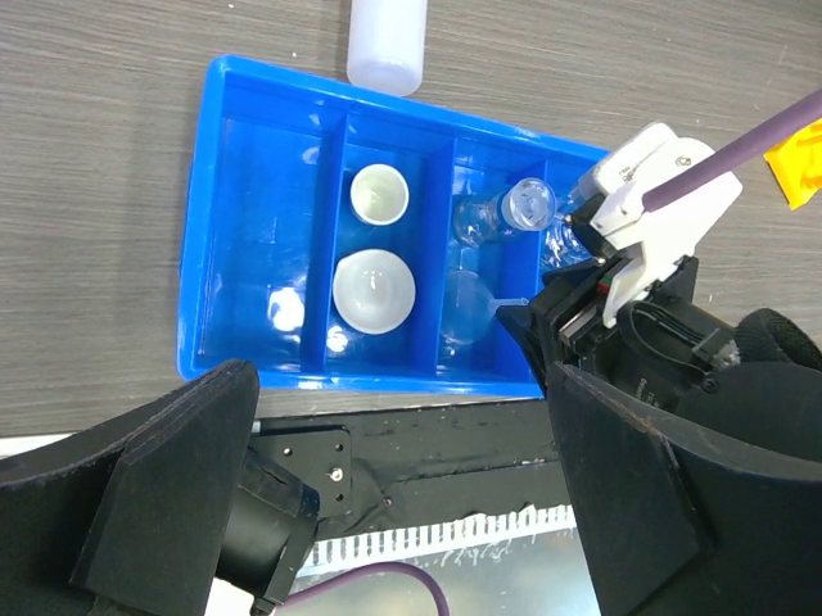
Operator: Will the fingertips stop short of the white squeeze bottle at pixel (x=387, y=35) if the gripper is pushed forward 0.6 m? True or false?
Robot: false
Operator: which way from the white squeeze bottle is the gripper in the image, left or right?
Robot: right
Operator: Does the blue divided tray at pixel (x=287, y=135) lie to the right of the gripper in the frame? True or false?
Robot: false
